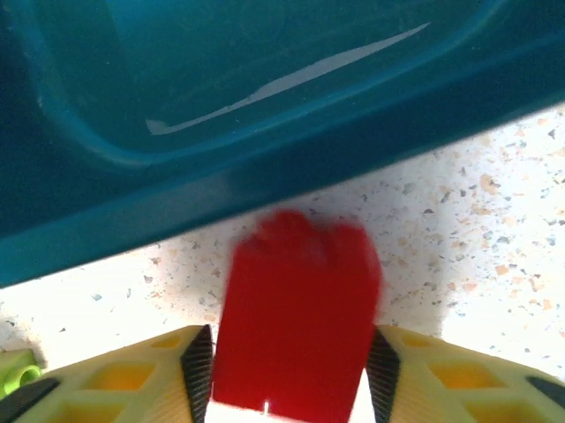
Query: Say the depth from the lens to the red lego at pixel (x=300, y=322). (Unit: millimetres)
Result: 83mm.
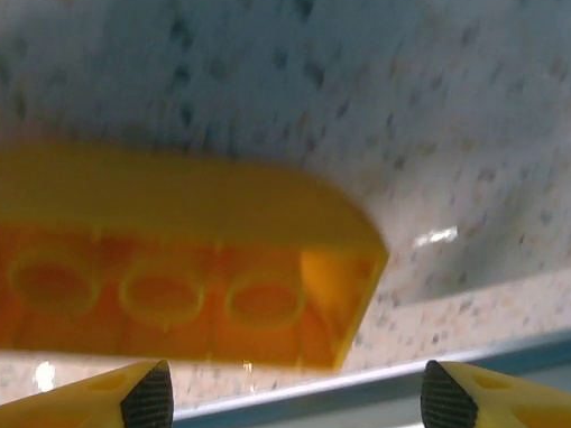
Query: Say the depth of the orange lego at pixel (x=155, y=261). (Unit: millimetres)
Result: 65mm.
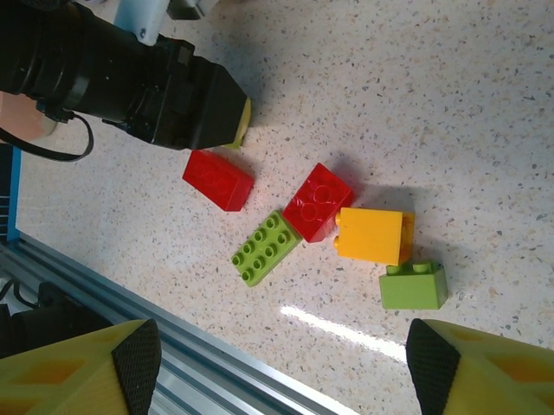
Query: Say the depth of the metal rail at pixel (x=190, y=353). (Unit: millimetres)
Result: 359mm.
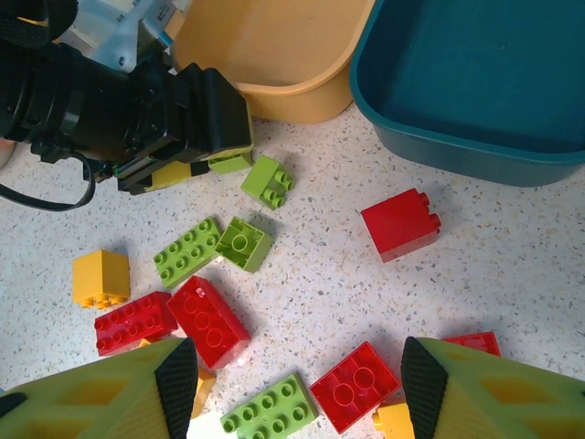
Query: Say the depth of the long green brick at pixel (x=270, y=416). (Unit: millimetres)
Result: 238mm.
